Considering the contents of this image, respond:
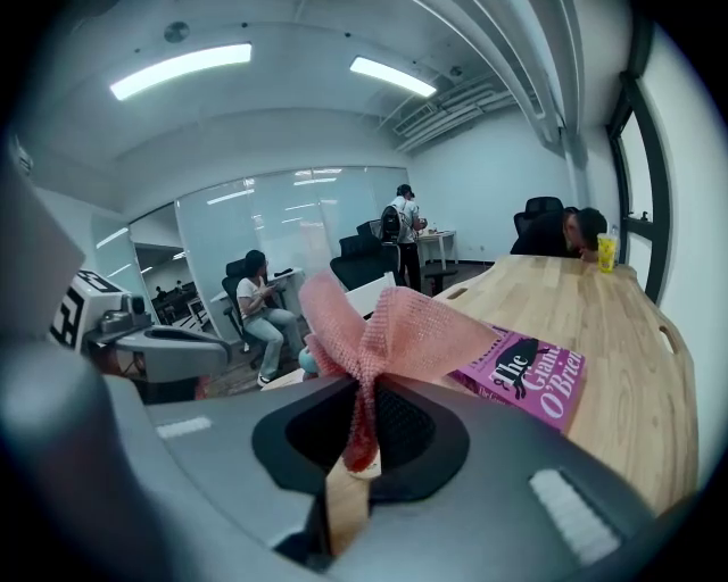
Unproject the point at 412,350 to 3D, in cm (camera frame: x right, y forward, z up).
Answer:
(2.9, 10.3, -4.0)

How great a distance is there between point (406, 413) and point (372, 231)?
101.00 inches

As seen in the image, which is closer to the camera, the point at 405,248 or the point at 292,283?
the point at 405,248

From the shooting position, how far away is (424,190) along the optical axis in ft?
11.46

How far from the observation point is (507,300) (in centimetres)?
45.0

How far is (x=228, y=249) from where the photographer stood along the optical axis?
205.9cm

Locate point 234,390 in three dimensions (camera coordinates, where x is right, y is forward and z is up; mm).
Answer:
(-1256, 1244, -985)

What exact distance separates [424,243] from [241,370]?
398.4cm

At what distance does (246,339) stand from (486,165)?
424.7 cm

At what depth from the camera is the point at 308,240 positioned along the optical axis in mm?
2687

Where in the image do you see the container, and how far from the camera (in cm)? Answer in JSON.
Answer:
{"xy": [306, 362], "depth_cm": 12.1}

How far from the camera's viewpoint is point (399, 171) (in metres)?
3.48

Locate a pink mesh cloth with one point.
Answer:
(391, 333)

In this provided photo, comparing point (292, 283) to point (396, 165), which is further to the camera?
point (396, 165)

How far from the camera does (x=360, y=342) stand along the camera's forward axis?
0.11m

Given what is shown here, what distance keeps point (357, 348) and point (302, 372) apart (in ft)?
1.19

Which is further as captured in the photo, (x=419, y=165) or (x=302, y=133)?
(x=419, y=165)

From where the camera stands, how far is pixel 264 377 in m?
1.33

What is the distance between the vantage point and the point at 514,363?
21.9cm
